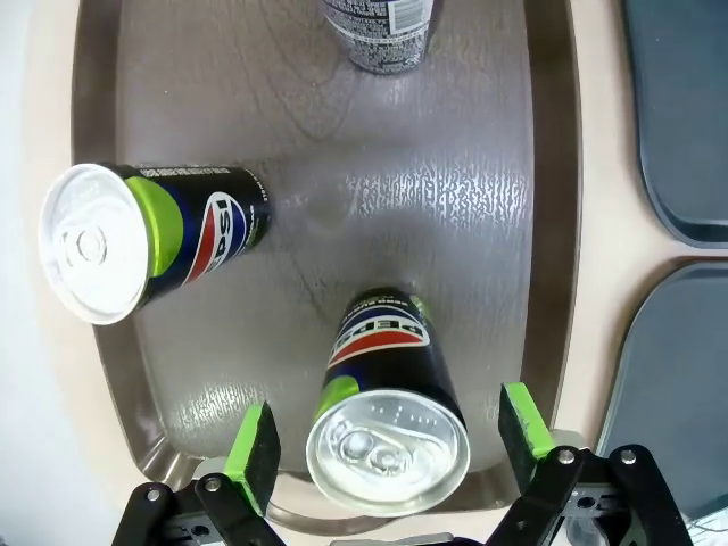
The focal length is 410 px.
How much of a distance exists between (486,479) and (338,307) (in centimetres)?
16.0

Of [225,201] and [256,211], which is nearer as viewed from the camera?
[225,201]

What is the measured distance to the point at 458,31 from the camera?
19.2 centimetres

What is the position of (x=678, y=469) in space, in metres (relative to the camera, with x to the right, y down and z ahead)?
(0.275, 0.166, 0.257)

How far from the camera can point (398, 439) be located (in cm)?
11.2

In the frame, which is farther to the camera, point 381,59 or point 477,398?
point 477,398

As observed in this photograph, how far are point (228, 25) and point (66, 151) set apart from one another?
0.143 metres

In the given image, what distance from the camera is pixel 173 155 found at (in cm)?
22.0

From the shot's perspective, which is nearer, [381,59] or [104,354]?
[381,59]

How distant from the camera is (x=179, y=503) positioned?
0.090 metres

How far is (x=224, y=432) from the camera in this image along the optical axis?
268 millimetres

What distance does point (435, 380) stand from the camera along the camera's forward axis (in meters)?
0.126

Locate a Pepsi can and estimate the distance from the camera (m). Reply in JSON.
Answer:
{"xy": [382, 375], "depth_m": 0.121}

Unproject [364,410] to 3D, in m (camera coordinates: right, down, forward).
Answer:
(0.000, 0.037, 0.113)

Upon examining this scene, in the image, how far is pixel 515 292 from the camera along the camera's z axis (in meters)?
0.226

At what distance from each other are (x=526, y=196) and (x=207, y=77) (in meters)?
0.192

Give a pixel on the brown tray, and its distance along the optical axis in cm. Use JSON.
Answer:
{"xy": [455, 228], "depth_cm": 22.0}

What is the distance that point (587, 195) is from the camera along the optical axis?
211 millimetres

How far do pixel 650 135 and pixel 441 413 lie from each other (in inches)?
8.34
